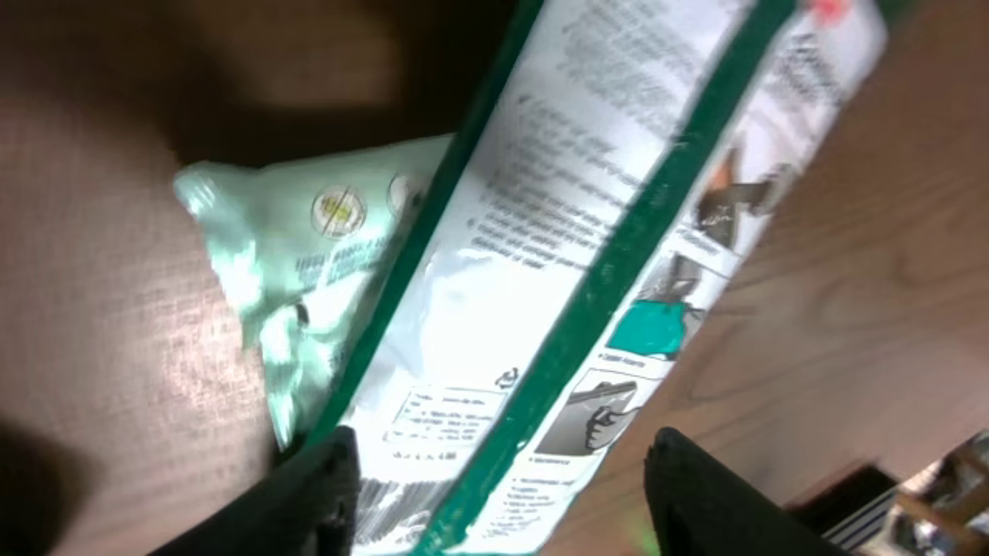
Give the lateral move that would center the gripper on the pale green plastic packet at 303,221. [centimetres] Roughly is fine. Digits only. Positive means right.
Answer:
-5
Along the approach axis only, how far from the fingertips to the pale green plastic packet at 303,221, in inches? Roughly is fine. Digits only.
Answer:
2
